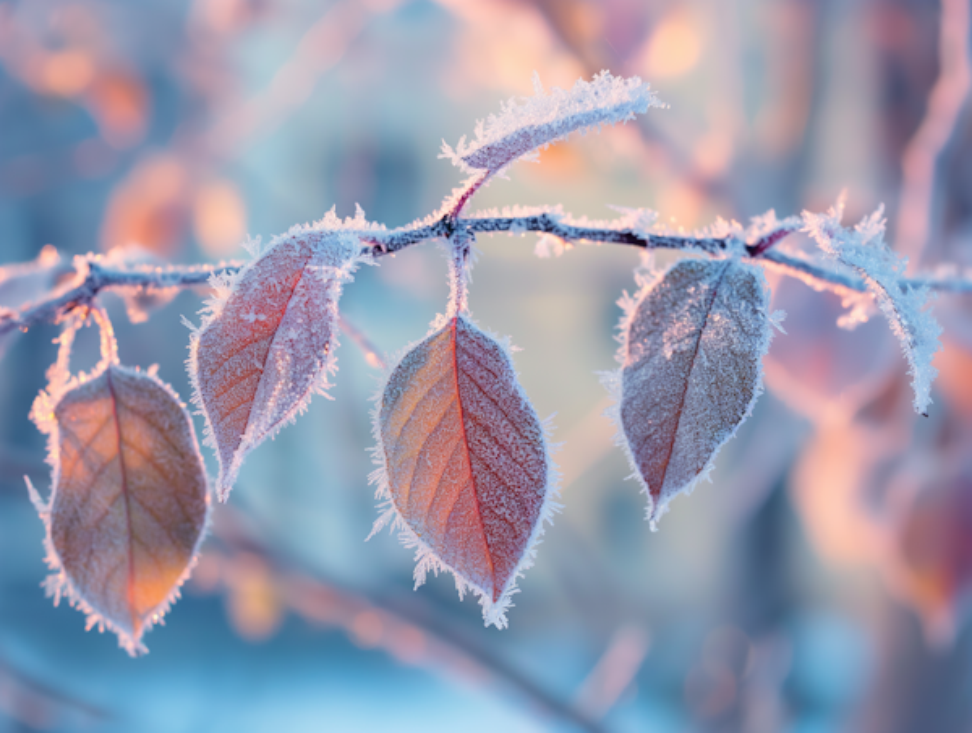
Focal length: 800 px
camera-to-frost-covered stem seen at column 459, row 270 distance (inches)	5
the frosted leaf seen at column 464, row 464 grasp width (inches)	1
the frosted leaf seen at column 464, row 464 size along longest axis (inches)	2
